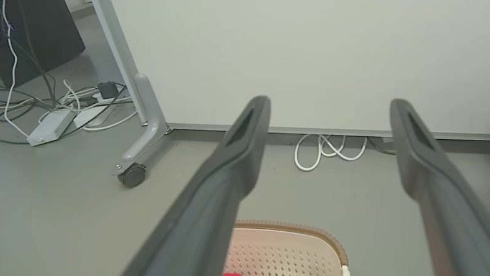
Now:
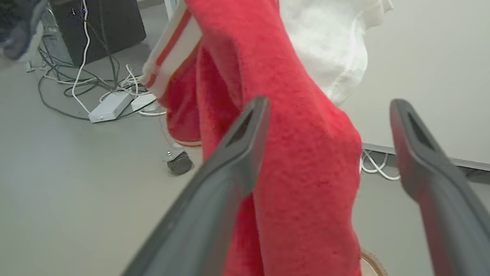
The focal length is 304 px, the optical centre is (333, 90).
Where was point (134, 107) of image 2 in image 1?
[77, 124]
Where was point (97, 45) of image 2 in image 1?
[28, 64]
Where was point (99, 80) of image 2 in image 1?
[36, 100]
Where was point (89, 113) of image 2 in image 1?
[28, 136]
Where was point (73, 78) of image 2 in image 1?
[5, 102]
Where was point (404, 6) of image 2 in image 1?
out of view
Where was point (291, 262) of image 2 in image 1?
hidden
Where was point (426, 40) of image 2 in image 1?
[365, 20]
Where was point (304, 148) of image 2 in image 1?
moved
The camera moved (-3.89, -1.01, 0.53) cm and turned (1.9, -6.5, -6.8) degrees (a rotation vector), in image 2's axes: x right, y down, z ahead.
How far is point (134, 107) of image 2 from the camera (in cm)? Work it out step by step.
In image 1: (77, 124)
Lens distortion: too large to triangulate
Depth: about 117.3 cm
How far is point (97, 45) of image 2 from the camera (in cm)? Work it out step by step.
In image 1: (28, 64)
Lens distortion: too large to triangulate
Depth: about 159.6 cm
